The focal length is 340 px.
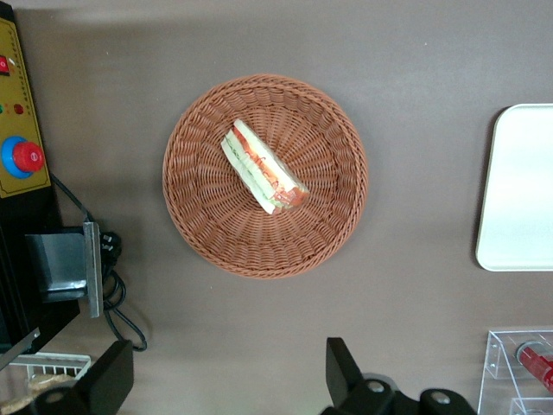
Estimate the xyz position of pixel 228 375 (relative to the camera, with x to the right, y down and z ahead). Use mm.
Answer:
(-95, 310, 631)

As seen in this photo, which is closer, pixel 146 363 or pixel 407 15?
pixel 407 15

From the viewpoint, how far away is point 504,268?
0.55 m

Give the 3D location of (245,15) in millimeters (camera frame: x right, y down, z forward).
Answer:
(-47, -278, 472)

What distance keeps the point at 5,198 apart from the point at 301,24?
471 mm

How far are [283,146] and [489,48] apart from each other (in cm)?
32.3

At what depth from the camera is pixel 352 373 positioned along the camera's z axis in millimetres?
115

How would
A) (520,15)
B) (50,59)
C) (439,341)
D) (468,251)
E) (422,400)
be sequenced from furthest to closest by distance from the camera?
(439,341), (468,251), (50,59), (520,15), (422,400)

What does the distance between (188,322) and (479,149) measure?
565 mm

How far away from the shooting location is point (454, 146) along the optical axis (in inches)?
20.11

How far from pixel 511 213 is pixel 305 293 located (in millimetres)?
357

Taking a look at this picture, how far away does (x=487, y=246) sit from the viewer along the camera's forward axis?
1.794 ft

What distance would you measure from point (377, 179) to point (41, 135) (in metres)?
0.53

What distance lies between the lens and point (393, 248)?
21.90 inches

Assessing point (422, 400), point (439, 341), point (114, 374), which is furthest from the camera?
point (439, 341)

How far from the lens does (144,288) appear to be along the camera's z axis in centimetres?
58.8

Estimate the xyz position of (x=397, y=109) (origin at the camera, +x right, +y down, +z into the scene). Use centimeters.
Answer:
(17.8, -15.3, 49.9)

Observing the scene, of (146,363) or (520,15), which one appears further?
(146,363)

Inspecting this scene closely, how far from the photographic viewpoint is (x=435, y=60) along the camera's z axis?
480 millimetres

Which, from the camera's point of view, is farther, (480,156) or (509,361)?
(509,361)

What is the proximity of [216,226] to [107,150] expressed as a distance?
0.21 m

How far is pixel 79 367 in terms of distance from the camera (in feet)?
2.03

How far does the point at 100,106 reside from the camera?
0.51 m
